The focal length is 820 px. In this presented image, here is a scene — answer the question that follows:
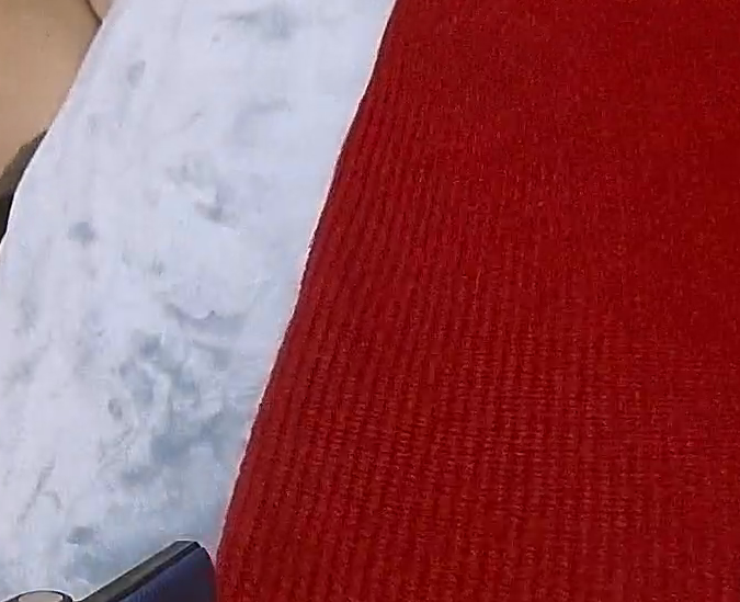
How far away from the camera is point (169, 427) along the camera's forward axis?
0.301 metres

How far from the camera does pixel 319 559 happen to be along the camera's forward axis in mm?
235

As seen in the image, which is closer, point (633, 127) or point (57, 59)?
point (633, 127)

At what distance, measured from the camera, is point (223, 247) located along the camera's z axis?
1.146 feet

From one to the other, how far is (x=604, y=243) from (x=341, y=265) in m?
0.097

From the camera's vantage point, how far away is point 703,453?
0.758 feet

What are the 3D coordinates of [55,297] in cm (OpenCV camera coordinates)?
(-14.8, -0.3, 36.4)

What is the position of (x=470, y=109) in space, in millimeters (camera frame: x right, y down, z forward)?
(42, -83, 344)

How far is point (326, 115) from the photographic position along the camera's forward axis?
0.382m

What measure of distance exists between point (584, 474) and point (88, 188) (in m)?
0.294

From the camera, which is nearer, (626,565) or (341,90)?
(626,565)

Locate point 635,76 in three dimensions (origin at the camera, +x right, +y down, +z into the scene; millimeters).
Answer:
(114, -101, 336)

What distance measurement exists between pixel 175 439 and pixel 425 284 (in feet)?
0.357

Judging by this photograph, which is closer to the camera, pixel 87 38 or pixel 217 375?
pixel 217 375

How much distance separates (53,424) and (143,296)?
67mm

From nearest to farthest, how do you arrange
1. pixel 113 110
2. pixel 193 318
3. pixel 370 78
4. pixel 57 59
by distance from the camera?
pixel 193 318, pixel 370 78, pixel 113 110, pixel 57 59

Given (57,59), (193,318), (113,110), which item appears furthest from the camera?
(57,59)

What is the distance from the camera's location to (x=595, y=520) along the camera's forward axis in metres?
0.227

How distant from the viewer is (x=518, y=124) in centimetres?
33.2

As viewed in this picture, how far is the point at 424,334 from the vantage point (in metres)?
0.278

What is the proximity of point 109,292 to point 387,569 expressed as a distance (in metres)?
0.192

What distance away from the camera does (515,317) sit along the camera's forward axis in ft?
0.903

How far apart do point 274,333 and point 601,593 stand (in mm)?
159
